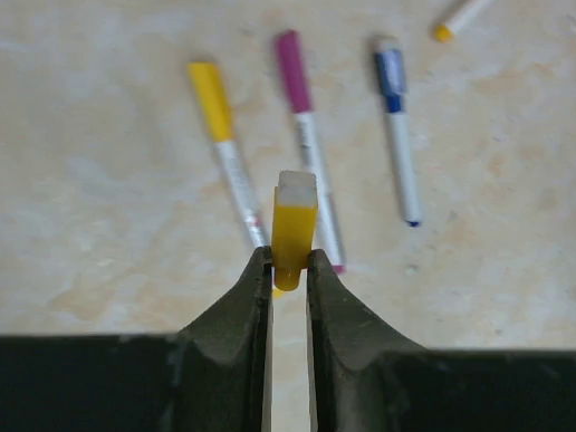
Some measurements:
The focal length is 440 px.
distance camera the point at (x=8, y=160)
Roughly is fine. approx. 22cm
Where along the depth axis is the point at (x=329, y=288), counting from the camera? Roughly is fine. approx. 11cm
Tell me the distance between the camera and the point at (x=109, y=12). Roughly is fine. approx. 21cm
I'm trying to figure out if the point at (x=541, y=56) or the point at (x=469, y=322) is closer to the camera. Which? the point at (x=541, y=56)
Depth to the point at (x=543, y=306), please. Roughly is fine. approx. 31cm
